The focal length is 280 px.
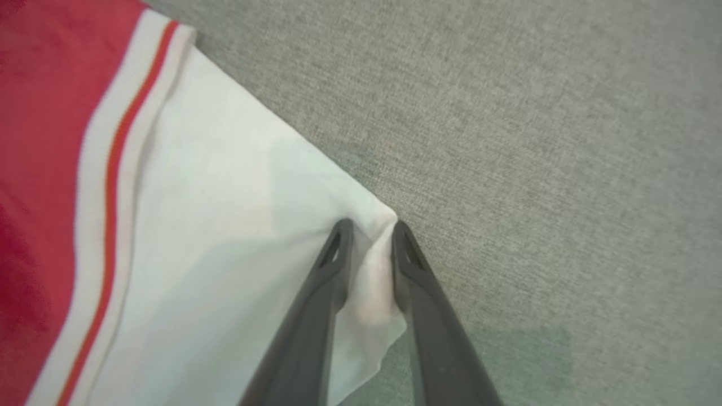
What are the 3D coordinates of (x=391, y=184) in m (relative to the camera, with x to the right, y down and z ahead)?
(0.011, -0.006, 0.095)

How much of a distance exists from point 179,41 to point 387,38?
65 millimetres

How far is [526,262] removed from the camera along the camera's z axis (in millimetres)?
100

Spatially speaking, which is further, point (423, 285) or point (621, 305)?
point (621, 305)

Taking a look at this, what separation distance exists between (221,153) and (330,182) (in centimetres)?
3.6

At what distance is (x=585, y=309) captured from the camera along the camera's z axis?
0.337 feet

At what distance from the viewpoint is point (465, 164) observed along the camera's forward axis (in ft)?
0.319

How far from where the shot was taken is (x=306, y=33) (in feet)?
0.302

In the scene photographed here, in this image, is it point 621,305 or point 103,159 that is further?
point 621,305

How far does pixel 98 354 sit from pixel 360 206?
0.326 ft

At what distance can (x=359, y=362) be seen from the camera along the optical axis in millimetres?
94

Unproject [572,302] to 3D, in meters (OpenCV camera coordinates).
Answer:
(0.080, 0.038, 0.102)

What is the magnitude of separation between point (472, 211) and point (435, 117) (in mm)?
35

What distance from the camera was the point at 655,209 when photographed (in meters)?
0.103

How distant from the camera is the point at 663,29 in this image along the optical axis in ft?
0.338

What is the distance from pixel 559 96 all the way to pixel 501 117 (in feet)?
0.079

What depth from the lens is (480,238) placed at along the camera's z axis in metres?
0.098

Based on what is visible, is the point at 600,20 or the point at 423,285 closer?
the point at 423,285

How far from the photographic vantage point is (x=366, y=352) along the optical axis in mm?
94

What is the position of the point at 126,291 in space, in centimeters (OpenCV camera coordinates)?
(-7.6, 3.0, 8.9)

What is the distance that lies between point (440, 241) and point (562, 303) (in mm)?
53
